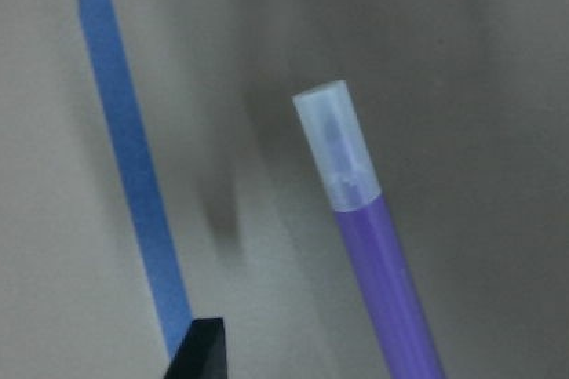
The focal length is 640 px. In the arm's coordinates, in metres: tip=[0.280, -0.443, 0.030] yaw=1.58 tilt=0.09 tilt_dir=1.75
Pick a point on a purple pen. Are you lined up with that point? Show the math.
Purple pen: at (325, 110)
Going straight down, the gripper lands at: (381, 286)
Error right in the image ≈ -0.015 m
Error up in the image ≈ 0.053 m
Image right, in the arm's axes = (cos(yaw), sin(yaw)) = (cos(1.58), sin(1.58)) = (-0.009, 1.000)
Image up, in the arm's axes = (-sin(yaw), cos(yaw)) = (-1.000, -0.009)
Move = error right · image right + error up · image up = -0.015 · (-0.009, 1.000) + 0.053 · (-1.000, -0.009) = (-0.053, -0.015) m
Target = tip + move = (0.280, -0.443) + (-0.053, -0.015) = (0.227, -0.458) m
Distance to move = √((-0.053)² + (-0.015)²) = 0.055 m
Lined up (within 0.02 m)? 0.055 ≥ 0.02, so no
